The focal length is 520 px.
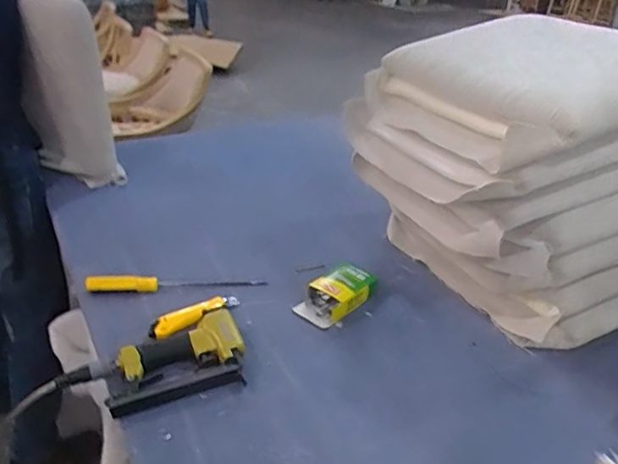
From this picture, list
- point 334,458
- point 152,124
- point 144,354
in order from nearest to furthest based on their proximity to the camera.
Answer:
point 334,458
point 144,354
point 152,124

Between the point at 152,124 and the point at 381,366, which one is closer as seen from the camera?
the point at 381,366

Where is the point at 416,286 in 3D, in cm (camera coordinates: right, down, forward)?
(21.1, 10.7, 101.6)

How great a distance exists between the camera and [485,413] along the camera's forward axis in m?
0.747

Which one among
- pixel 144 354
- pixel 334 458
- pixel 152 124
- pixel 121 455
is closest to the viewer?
pixel 334 458

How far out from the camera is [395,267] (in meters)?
1.082

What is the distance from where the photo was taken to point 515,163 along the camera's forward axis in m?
0.712

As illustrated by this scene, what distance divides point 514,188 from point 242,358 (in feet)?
1.500

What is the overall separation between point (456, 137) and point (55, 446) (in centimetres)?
139.6

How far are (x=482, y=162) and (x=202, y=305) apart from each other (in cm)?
49.4

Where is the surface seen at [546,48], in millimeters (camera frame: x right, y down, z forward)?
(385, -297, 843)

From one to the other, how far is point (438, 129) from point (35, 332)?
3.337 ft

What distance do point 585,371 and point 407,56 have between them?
2.109 ft

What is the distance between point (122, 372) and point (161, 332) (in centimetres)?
9.6

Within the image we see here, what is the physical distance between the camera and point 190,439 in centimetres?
66.0

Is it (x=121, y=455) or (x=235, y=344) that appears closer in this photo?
(x=235, y=344)

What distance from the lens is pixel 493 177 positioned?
731mm

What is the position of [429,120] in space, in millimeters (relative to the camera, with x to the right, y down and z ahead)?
(196, -181, 847)

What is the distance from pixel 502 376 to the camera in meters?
0.819

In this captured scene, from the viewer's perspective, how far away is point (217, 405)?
695 mm

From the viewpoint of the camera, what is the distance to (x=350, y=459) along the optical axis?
0.646 meters

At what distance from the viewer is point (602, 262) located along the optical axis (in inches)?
33.72

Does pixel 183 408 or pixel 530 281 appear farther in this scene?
pixel 530 281
